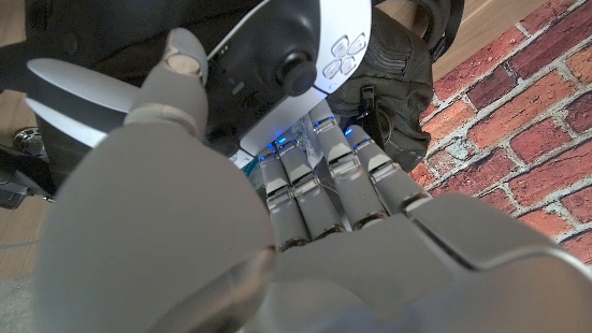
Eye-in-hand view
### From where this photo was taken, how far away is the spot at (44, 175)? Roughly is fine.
Measured from the camera, the spot at (44, 175) is 0.23m away.

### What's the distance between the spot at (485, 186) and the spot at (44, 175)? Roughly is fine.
The distance of the spot at (485, 186) from the spot at (44, 175) is about 0.75m.

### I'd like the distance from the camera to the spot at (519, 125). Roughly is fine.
The z-distance from the camera to the spot at (519, 125) is 0.52m.

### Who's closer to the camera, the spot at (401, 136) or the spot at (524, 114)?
Comparing the spot at (401, 136) and the spot at (524, 114), the smaller distance from the camera belongs to the spot at (401, 136).

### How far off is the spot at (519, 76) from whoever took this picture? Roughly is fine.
In camera coordinates, the spot at (519, 76) has a depth of 0.52m.

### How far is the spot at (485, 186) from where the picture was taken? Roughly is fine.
Seen from the camera, the spot at (485, 186) lies at a depth of 0.55m.

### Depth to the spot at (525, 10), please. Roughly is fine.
From the look of it, the spot at (525, 10) is 0.49m from the camera.

